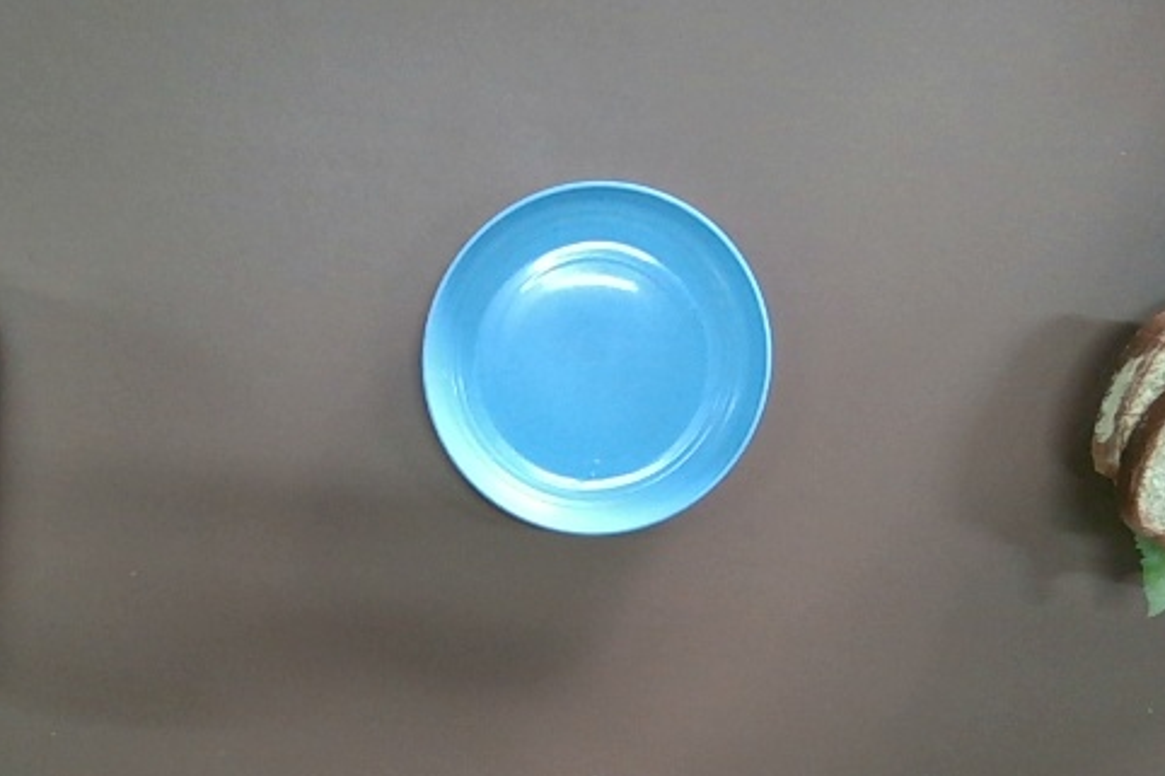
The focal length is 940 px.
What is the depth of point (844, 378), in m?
0.569
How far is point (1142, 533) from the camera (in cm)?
54.4
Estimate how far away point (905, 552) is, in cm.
59.5
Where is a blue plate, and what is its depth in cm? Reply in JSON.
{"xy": [595, 361], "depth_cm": 54.9}
